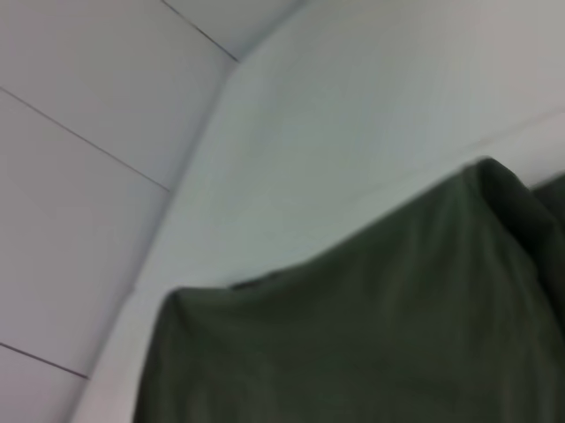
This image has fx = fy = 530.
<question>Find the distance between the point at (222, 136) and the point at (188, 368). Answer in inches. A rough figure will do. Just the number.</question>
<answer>22</answer>
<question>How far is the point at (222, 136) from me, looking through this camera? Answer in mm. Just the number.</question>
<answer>1041</answer>
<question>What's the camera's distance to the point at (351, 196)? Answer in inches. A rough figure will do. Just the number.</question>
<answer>21</answer>
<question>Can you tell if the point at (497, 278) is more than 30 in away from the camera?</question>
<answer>no</answer>
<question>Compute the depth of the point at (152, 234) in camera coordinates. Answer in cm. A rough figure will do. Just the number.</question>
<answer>106</answer>
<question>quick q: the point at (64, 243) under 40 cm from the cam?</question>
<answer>no</answer>
